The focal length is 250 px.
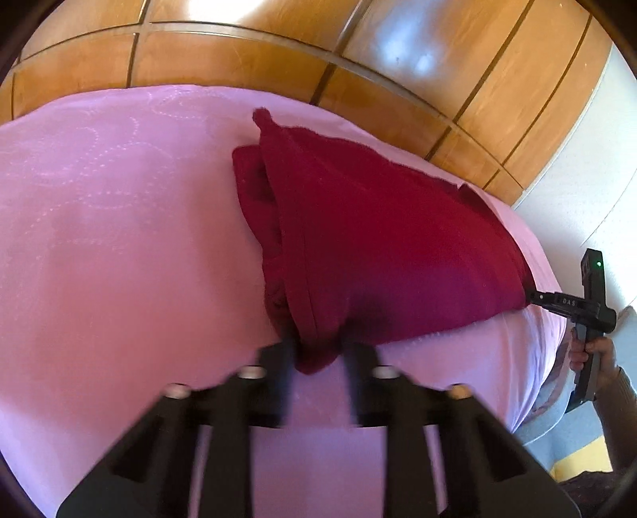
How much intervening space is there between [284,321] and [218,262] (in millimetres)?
57

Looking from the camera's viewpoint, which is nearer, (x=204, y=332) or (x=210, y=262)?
(x=204, y=332)

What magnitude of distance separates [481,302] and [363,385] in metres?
0.184

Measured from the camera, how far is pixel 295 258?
0.125 m

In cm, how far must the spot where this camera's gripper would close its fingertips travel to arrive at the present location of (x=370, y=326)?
3.2

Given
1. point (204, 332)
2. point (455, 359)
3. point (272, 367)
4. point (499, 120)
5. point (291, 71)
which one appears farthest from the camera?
point (499, 120)

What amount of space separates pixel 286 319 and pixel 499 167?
3.249 ft

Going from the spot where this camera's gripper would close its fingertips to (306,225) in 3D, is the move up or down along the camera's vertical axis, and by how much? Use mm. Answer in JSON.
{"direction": "up", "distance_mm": 56}

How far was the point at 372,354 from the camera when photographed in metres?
0.093

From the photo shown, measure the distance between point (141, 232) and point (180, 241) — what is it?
0.098 feet

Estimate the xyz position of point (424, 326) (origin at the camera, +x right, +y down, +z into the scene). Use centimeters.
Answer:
(7.7, 4.7, 16.4)

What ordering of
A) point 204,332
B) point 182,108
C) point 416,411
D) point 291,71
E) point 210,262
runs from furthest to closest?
point 291,71 → point 182,108 → point 210,262 → point 204,332 → point 416,411

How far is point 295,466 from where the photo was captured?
0.284 ft

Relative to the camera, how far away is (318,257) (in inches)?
5.04

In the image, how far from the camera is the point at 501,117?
19.83 inches

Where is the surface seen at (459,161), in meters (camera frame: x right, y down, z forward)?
(0.450, -0.328, 0.646)

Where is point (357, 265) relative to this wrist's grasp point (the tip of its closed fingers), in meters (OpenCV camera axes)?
(0.021, -0.033, 0.006)

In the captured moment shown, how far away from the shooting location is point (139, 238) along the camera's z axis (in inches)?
4.95

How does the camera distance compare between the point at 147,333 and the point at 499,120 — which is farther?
the point at 499,120

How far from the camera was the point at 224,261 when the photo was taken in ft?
0.473

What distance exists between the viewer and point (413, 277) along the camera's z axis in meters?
0.155

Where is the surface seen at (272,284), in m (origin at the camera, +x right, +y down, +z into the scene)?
(-0.027, 0.012, 0.137)

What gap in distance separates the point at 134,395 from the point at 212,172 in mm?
183

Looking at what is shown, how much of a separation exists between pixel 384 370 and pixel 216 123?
31.0 cm

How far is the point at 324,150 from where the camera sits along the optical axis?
22.3 centimetres

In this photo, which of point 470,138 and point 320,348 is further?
point 470,138

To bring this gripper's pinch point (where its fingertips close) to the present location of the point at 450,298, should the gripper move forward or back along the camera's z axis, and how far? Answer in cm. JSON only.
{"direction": "forward", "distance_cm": 4.3}
